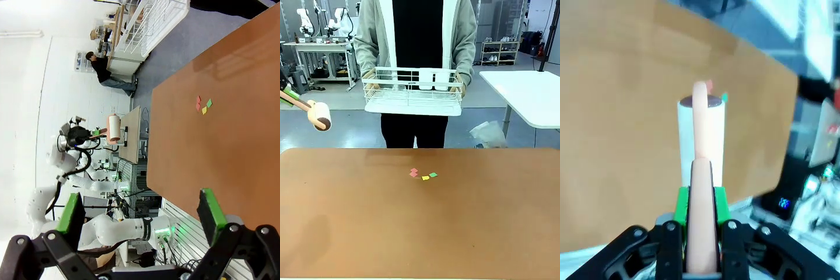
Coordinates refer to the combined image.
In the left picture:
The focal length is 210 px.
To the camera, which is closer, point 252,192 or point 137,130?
point 252,192

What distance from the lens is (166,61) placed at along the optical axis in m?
3.05

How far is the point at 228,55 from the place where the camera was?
0.58 m

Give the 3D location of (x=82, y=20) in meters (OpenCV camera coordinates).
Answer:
(-1.056, -2.193, 3.341)

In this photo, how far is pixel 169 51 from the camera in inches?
113.94

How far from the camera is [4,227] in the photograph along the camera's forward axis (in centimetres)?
330.7

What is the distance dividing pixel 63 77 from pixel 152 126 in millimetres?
3103

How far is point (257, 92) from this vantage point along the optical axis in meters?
0.46

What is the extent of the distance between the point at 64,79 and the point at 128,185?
2.73 meters

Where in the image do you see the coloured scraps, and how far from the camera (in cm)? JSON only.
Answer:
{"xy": [204, 112], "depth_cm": 72.3}

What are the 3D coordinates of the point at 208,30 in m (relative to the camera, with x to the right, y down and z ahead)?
(0.704, -1.134, 1.890)

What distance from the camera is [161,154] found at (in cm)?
113.5

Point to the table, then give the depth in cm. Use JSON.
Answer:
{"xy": [260, 164], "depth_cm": 43.6}

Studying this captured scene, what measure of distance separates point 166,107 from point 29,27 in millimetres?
3753

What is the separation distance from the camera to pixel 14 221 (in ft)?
11.12

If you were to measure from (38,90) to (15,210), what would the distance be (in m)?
2.34

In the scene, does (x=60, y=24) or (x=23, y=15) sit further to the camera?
(x=60, y=24)

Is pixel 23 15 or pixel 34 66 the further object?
pixel 34 66

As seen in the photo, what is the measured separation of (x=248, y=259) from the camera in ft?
0.29
